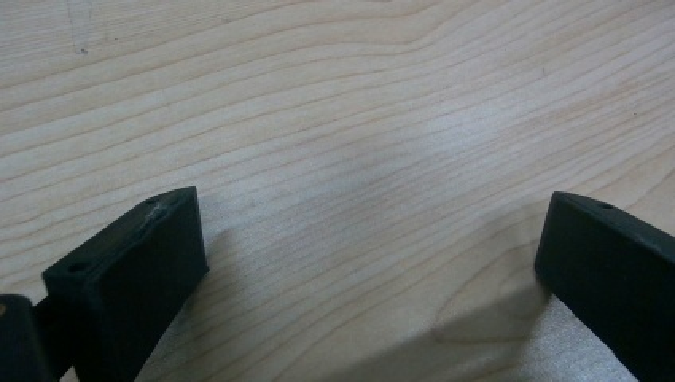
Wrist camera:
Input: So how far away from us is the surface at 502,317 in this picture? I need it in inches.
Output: 3.6 in
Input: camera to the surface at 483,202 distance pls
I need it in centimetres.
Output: 10.4 cm
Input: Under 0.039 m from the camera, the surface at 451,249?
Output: nope
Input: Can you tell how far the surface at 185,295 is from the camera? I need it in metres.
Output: 0.077 m
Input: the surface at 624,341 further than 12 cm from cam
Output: nope
